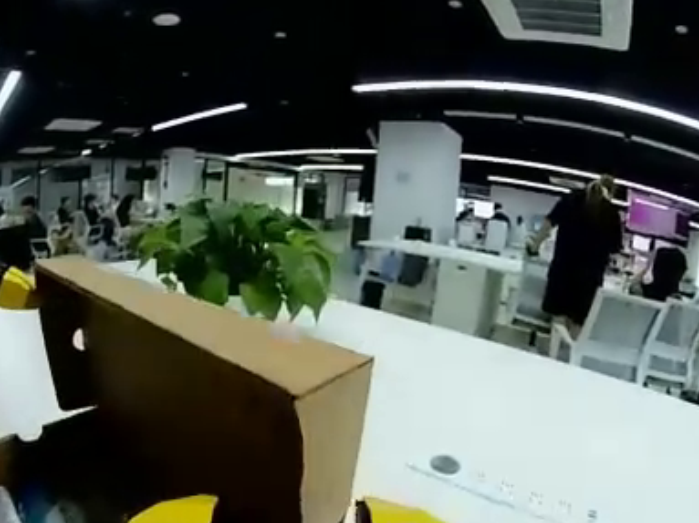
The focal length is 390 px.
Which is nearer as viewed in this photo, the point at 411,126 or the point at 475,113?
the point at 475,113

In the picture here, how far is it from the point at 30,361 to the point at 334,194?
554.7cm

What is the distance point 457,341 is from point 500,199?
594.6cm

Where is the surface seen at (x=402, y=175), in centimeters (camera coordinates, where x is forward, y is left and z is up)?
(576.7, -82.2, 130.9)

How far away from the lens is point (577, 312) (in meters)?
2.28

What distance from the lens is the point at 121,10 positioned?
7.140ft

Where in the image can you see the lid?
(207, 434)

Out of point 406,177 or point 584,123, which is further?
point 406,177

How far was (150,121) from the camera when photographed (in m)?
5.26

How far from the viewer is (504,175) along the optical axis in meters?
6.19

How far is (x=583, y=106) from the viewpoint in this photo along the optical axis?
392.3cm

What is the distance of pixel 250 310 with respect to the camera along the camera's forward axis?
1.945 feet

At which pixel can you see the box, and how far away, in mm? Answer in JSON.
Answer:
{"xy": [42, 516], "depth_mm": 196}

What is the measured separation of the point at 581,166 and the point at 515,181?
127.7 centimetres

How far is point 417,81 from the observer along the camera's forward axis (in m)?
3.82

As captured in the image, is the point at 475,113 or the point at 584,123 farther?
the point at 475,113

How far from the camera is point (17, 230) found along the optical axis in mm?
2029

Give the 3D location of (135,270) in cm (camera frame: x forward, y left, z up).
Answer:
(142.2, 87.3, -1.7)

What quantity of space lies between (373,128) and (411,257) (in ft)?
7.53
